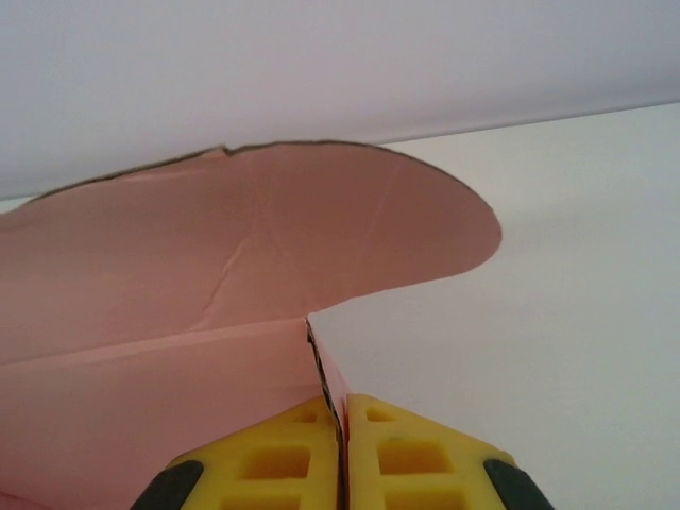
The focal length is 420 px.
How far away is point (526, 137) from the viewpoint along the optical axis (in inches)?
14.05

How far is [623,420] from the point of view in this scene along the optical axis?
0.194 metres

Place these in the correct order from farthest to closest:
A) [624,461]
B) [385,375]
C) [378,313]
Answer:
[378,313], [385,375], [624,461]

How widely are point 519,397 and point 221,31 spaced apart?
0.374m

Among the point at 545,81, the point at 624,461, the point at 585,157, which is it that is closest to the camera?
the point at 624,461

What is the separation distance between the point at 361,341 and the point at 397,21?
0.923 feet

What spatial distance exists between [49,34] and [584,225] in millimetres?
479

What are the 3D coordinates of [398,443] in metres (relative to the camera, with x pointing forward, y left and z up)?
(0.071, -0.010, -0.032)

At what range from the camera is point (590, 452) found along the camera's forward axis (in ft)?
0.616

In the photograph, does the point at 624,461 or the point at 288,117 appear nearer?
the point at 624,461

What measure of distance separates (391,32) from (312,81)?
8.6cm

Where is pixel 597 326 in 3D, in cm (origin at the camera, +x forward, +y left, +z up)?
(22.8, -14.2, -4.0)

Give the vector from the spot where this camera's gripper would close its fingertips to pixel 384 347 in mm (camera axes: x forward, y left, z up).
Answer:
(151, -24, -19)

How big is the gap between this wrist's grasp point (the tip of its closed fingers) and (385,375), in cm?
14.4

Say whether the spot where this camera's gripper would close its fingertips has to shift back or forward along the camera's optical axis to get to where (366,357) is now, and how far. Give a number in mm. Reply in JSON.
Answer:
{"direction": "forward", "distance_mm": 149}

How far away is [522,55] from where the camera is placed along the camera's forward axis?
37.9 cm

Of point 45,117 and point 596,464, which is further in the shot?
point 45,117

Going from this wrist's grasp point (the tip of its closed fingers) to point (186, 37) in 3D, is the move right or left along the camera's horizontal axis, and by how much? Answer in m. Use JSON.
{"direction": "left", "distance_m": 0.143}

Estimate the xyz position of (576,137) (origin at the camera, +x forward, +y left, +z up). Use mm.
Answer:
(344, -196, 98)

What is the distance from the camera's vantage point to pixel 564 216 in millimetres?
288

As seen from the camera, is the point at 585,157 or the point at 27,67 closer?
the point at 585,157

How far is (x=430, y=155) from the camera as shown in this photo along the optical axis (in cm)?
36.5

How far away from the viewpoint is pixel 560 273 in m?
0.256

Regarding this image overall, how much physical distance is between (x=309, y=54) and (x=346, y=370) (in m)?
0.293

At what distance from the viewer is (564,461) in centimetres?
18.7

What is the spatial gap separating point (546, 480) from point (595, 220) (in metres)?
0.177

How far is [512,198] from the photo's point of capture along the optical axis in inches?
12.18
